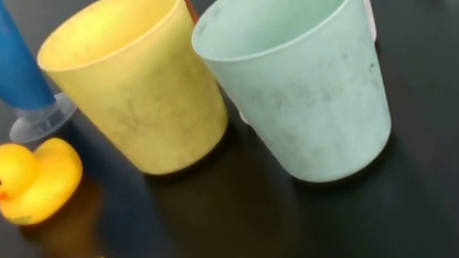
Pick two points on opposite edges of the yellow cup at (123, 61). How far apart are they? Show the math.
True span ≈ 9.8 cm
Endpoints: (99, 0), (167, 173)
Span in pixels = √((167 - 99)² + (173 - 0)²) = 186 px
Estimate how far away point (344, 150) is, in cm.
27.9
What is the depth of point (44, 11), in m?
0.68
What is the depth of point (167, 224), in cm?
30.8
